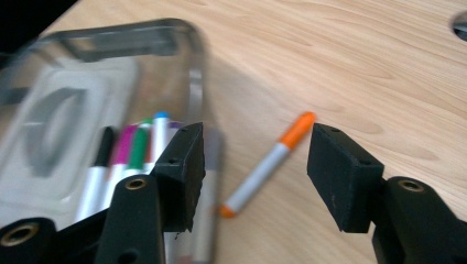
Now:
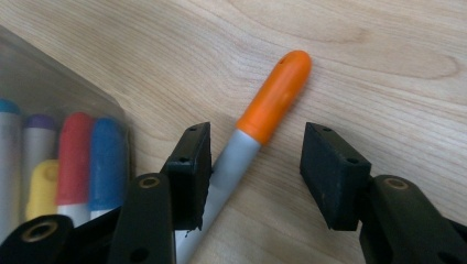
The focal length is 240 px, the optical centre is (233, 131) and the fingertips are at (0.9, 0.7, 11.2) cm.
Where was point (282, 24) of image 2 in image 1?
[304, 97]
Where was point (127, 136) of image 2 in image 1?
[219, 143]
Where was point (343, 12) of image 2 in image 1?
[333, 97]
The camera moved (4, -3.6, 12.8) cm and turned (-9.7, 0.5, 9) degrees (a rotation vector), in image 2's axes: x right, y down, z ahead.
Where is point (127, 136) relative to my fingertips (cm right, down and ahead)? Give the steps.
Match in image 1: (219, 143)
Lens distortion: small
Without the rotation = (219, 143) rotated by (9.7, -0.5, -9) degrees = (216, 105)
Disparity in x = 216 - 127 = 89 px
Pixels from centre = 216 - 233 = -17 px
Depth = (focal length × move right - pixels from centre × move ahead) / disparity = (240 × 4 - (-17) × 12.8) / 89 = (960 - (-217.6)) / 89 = 1177.6 / 89 = 13.2 cm
Right of the camera = (x - centre x) × depth / focal length = (127 - 233) × 13.2 / 240 = -5.8 cm
Down from the camera = (y - centre y) × depth / focal length = (136 - 131) × 13.2 / 240 = 0.3 cm
From the fingertips = (right, down, depth) - fingertips = (-5.8, 0.3, 13.2) - (0.9, 0.7, 11.2) = (-6.7, -0.4, 2.0) cm
If I closed now, would that point be between the fingertips? no
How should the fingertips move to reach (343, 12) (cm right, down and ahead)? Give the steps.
Match in image 1: (333, 97)
Lens distortion: small
Without the rotation = (333, 97) rotated by (9.7, -0.5, -9) degrees = (325, 38)
Disparity in y = 38 - 12 = 26 px
Pixels from centre = 38 - 131 = -93 px
Depth = (focal length × move down - pixels from centre × move ahead) / disparity = (240 × (-3.6) - (-93) × 12.8) / 26 = (-864 - (-1190.4)) / 26 = 326.4 / 26 = 12.6 cm
Right of the camera = (x - centre x) × depth / focal length = (343 - 233) × 12.6 / 240 = 5.8 cm
Down from the camera = (y - centre y) × depth / focal length = (12 - 131) × 12.6 / 240 = -6.2 cm
From the fingertips = (right, down, depth) - fingertips = (5.8, -6.2, 12.6) - (0.9, 0.7, 11.2) = (4.9, -6.9, 1.4) cm
If I closed now, would that point be between the fingertips? no
